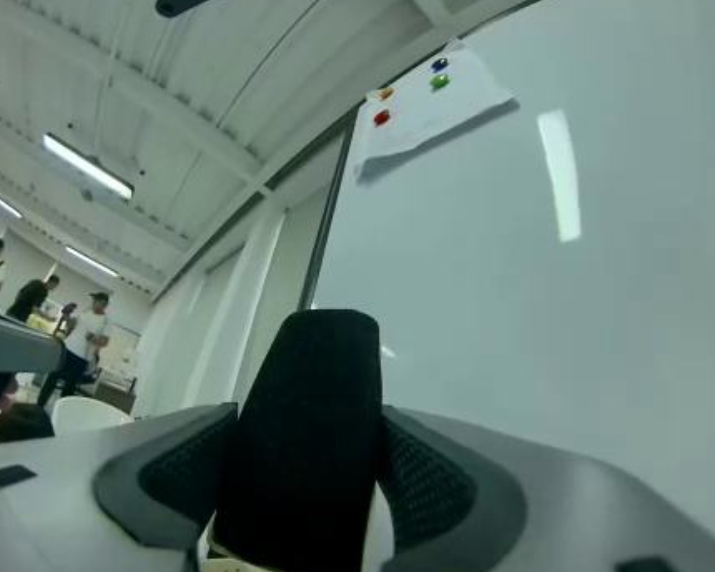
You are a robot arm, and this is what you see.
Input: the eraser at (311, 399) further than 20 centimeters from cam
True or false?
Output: false
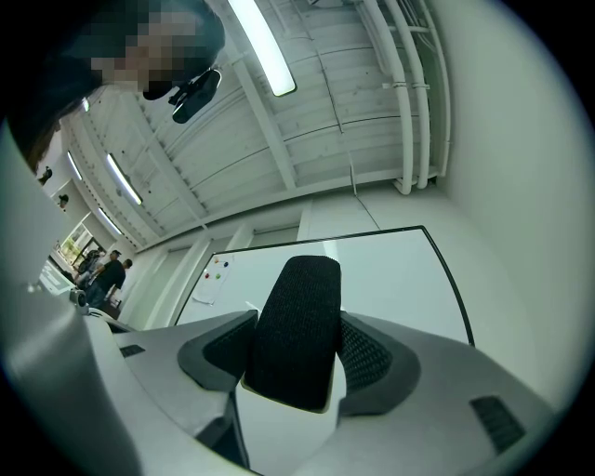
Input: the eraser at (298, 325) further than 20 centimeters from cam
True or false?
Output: false
